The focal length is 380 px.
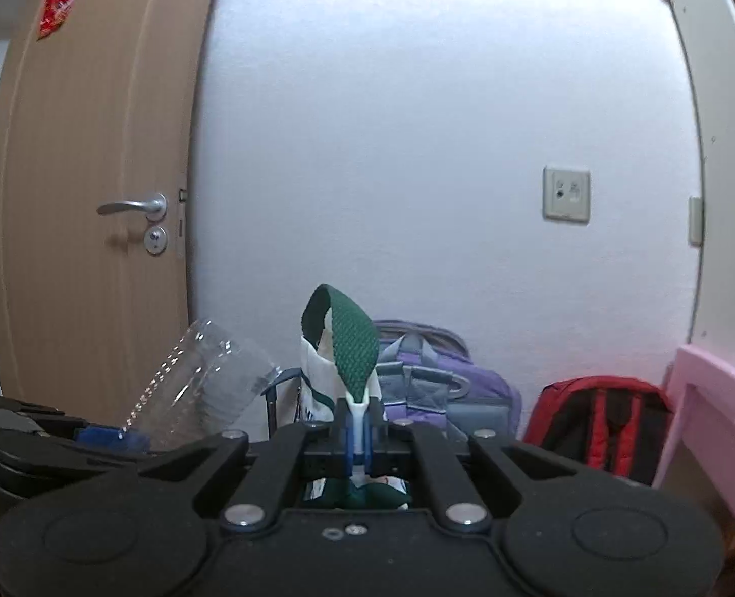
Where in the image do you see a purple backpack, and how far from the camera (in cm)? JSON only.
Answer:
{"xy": [441, 384], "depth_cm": 44.2}

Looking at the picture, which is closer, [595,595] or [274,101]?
[595,595]

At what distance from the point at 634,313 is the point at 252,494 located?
0.69 metres

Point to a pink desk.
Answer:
(719, 429)

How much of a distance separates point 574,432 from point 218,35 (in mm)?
1085

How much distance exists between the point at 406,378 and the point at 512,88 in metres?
0.52

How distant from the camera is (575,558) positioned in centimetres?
3.9

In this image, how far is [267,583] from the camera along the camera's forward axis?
3.9 centimetres

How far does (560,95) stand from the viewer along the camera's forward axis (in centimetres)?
52.2

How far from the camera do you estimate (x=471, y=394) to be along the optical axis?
443 millimetres

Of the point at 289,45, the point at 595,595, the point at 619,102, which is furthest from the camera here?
the point at 289,45

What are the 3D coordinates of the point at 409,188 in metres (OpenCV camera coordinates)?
(0.072, -0.189, 0.624)

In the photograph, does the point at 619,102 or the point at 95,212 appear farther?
the point at 95,212

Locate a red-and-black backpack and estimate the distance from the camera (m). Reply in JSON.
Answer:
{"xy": [602, 424], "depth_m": 0.509}

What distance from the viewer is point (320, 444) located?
93mm

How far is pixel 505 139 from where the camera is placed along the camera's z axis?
565 millimetres

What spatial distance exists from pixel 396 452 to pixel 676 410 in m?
0.66

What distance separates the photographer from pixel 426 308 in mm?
647

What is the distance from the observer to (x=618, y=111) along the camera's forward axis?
0.49m

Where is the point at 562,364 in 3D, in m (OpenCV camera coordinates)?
(0.343, 0.111, 0.591)
